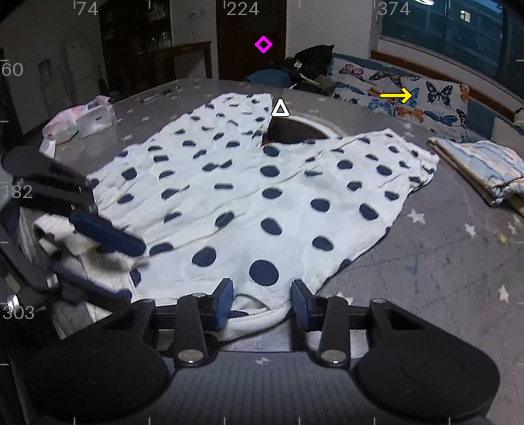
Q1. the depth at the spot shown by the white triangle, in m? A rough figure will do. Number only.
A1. 0.5

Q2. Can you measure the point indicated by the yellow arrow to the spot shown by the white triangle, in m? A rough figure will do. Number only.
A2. 1.5

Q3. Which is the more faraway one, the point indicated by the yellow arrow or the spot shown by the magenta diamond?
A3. spot shown by the magenta diamond

